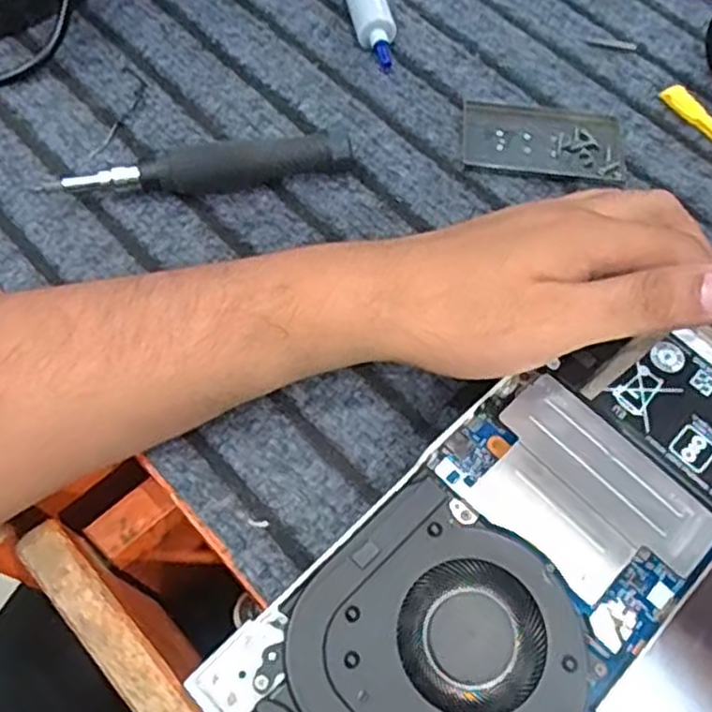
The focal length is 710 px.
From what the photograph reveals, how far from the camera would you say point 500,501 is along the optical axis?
0.840ft

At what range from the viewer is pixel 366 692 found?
0.227 m

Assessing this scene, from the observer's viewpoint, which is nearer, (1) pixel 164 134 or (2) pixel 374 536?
(2) pixel 374 536

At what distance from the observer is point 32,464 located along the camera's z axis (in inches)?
9.41

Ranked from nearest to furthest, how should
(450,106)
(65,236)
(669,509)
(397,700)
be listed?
1. (397,700)
2. (669,509)
3. (65,236)
4. (450,106)

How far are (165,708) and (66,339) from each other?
5.16 inches

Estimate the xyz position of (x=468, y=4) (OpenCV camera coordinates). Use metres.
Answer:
(0.064, -0.199, 0.404)

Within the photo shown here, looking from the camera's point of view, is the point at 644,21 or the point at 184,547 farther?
the point at 644,21

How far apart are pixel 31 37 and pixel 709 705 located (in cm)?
43.0

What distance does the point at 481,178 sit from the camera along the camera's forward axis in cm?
34.9

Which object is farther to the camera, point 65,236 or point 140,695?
point 65,236

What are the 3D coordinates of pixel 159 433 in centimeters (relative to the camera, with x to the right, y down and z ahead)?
(-7.3, 2.9, 26.4)

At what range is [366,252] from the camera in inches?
10.20

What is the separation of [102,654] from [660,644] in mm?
193

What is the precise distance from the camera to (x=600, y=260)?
0.817 ft

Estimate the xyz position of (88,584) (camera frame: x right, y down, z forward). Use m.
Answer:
(-0.099, 0.084, 0.262)

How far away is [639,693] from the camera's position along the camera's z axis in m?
0.230

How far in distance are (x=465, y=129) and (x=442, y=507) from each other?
7.88 inches

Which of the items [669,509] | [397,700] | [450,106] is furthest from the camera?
[450,106]

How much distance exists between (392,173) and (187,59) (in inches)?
5.08

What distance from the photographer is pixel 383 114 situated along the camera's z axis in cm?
36.6

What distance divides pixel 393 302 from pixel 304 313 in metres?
0.031

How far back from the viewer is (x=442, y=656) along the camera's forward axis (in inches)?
9.19
